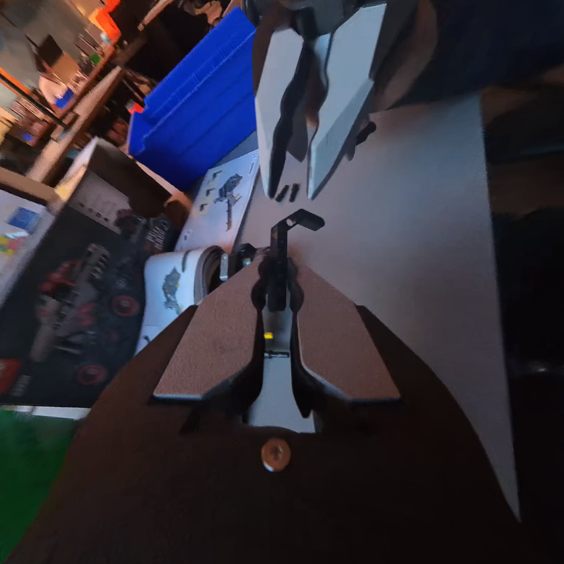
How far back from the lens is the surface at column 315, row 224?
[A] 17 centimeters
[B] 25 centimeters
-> A
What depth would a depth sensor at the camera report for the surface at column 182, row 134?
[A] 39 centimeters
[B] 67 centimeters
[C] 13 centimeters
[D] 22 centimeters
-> A
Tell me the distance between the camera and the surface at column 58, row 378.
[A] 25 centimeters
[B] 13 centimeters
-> A
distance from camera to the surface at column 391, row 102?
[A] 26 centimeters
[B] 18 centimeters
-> B
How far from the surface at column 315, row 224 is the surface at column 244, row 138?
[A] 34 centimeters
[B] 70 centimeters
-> A
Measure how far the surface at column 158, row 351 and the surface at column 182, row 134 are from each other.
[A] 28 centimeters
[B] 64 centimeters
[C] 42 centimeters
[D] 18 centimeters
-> C
